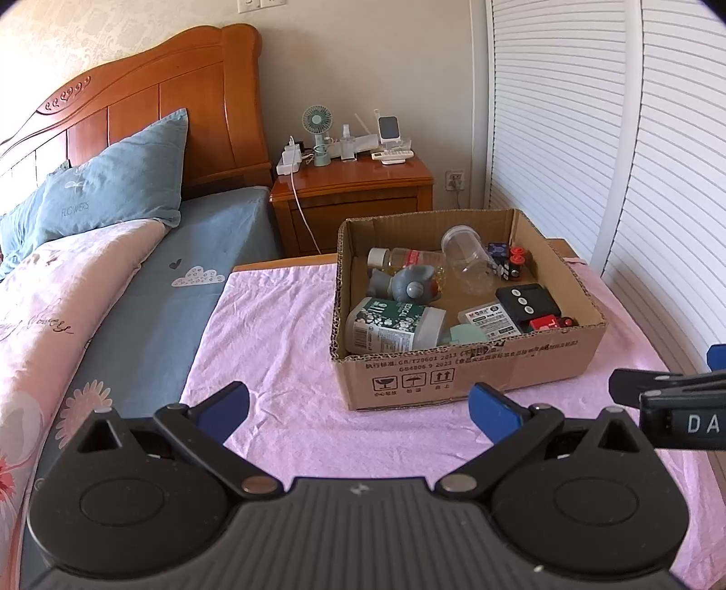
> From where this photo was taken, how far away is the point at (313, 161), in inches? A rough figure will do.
Looks like 43in.
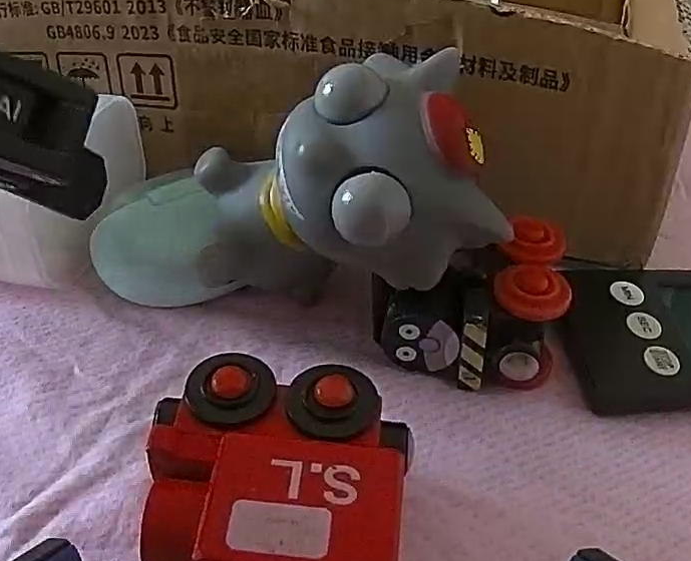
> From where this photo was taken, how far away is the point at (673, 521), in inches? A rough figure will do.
Looks like 6in.
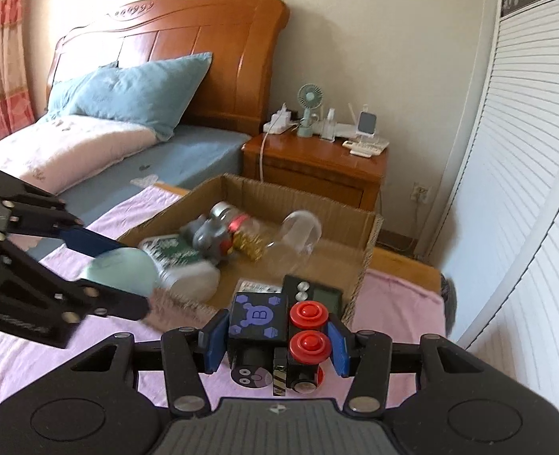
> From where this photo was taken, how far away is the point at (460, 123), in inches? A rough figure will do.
Looks like 40in.
